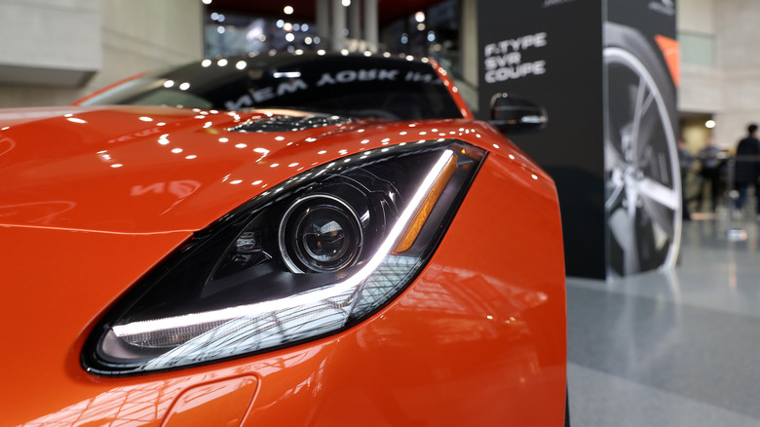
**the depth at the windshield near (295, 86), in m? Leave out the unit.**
2.81

